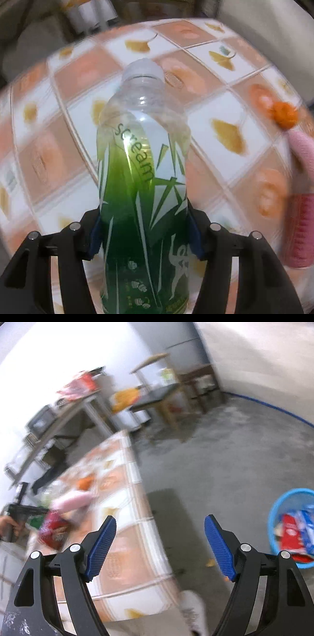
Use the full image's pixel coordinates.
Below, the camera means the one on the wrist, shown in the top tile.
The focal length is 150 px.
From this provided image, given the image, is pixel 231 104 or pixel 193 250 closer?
pixel 193 250

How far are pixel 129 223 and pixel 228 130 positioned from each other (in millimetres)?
156

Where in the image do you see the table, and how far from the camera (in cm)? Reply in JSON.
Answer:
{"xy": [215, 115], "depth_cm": 17.2}

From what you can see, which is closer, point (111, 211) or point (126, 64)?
point (111, 211)

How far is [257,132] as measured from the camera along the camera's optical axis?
16.8 cm

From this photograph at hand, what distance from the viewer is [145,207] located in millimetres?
79

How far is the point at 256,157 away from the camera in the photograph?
160mm

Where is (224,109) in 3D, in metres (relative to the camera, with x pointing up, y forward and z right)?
(0.063, 0.175, 0.090)

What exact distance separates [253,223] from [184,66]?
0.23 metres

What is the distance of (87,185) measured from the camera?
152mm

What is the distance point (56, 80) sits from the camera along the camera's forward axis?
194mm

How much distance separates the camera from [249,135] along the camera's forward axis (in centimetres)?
16.7

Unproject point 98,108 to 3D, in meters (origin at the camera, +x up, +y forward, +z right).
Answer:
(0.064, 0.175, -0.075)

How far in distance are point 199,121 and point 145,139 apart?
103 mm

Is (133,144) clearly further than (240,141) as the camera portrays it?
No

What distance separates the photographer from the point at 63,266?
0.143ft

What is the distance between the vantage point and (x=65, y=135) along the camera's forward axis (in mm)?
167

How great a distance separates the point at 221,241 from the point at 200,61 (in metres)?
0.24

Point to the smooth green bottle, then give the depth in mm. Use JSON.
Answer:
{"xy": [143, 183], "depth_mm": 83}
